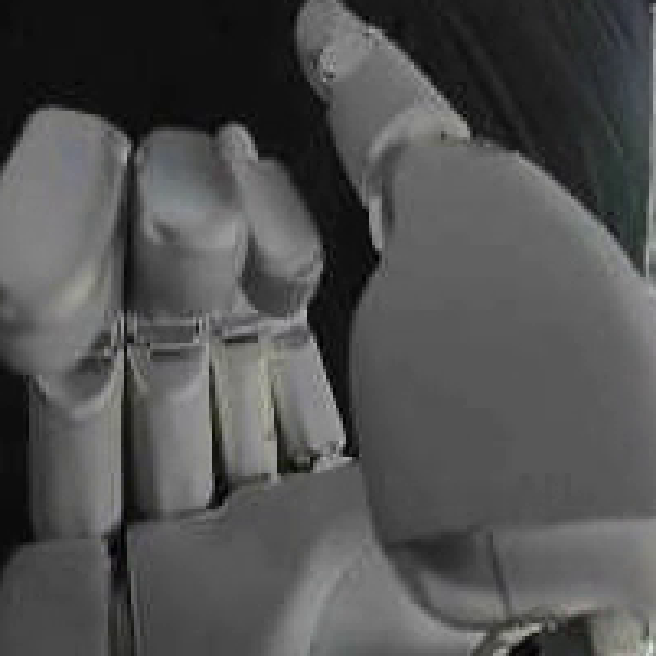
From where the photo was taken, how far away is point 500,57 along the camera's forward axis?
102.6 cm

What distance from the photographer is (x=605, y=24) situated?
60.15 inches

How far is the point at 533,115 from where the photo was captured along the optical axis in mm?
1114

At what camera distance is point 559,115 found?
3.976 feet

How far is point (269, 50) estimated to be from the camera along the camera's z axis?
642 mm

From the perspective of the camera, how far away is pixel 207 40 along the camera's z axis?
1.892 ft

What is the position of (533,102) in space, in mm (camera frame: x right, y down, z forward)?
(603, -507, 1120)

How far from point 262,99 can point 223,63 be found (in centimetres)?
7.7

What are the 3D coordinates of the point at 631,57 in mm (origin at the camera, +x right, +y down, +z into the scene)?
(1571, -1044, 1736)

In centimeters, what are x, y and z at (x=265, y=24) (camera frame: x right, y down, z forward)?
(-10.5, -38.8, 63.5)

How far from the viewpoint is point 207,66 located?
0.582 metres

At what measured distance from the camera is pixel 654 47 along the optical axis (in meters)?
2.066

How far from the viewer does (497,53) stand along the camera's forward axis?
1017mm
